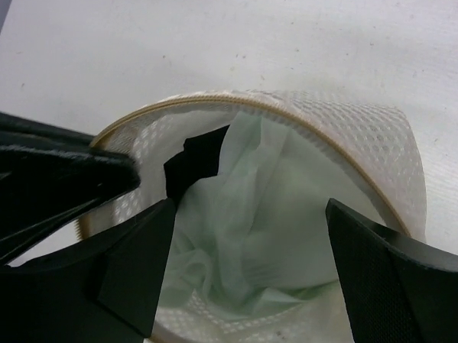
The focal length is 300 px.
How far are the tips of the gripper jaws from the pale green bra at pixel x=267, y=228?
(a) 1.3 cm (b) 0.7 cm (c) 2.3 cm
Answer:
c
